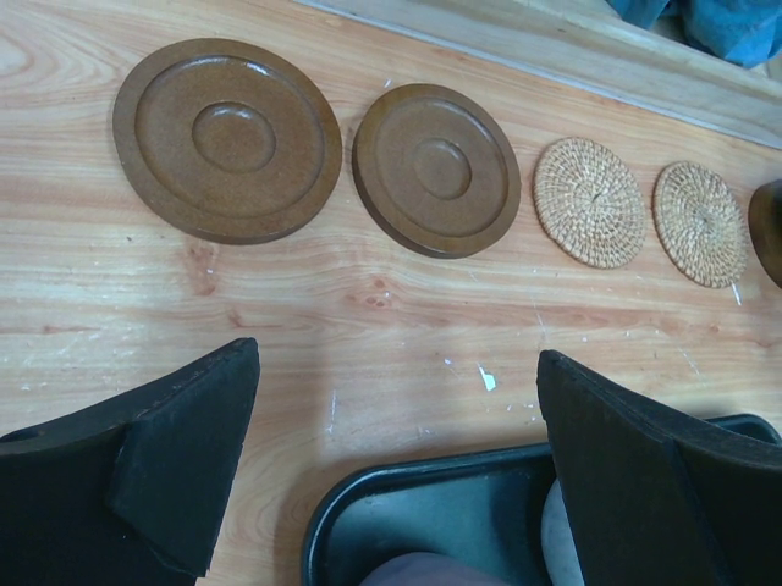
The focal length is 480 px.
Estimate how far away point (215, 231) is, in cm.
22.4
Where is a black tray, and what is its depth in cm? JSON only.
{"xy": [471, 507], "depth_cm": 25.4}
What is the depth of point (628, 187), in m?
0.35
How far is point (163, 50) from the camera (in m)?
0.23
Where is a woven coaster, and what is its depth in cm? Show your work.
Pixel: (588, 192)
Edge pixels: (543, 156), (638, 251)
Span in pixels = sqrt((638 - 543)^2 + (251 - 156)^2) = 134 px
True span: about 9.7 cm
Distance = focal length * true span / span in pixels = 480 * 9.7 / 134 = 34.7 cm
